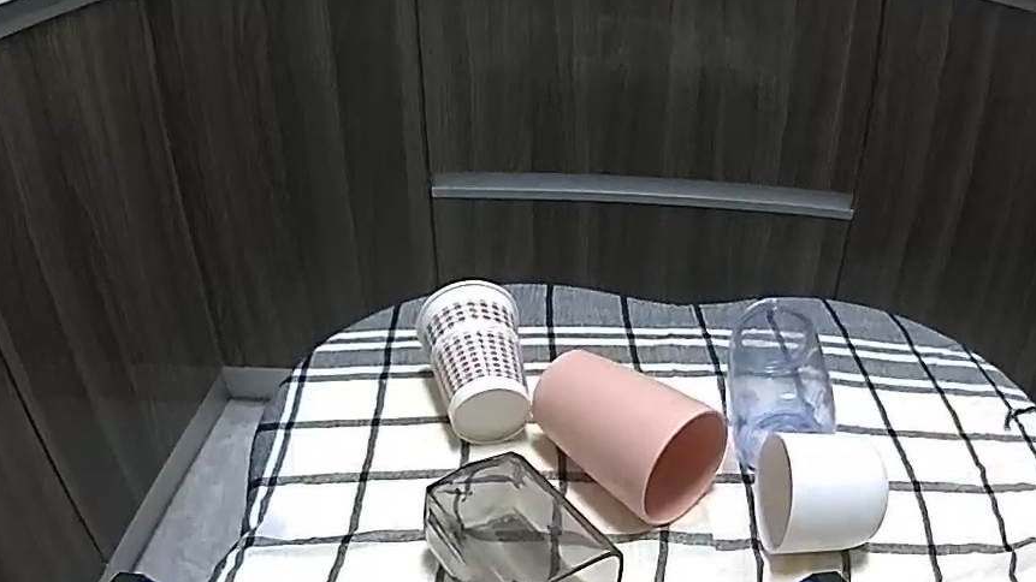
After applying np.flipud to the image, which would appear higher, the pink cup seen at (641, 441) or the dotted paper cup seen at (468, 321)? Answer: The pink cup
Someone behind the camera is looking at the pink cup seen at (641, 441). Which way should they turn their head to see the dotted paper cup seen at (468, 321), right or left? Answer: Left
Trading the positions of the white cup seen at (816, 485) and the dotted paper cup seen at (468, 321), which of them, the dotted paper cup seen at (468, 321) or the white cup seen at (816, 485), moves to the left? Answer: The white cup
Suppose the white cup seen at (816, 485) and the pink cup seen at (641, 441) swapped positions. From the camera's view, which side of the white cup seen at (816, 485) would the pink cup seen at (641, 441) sit on, right or left? Answer: Right
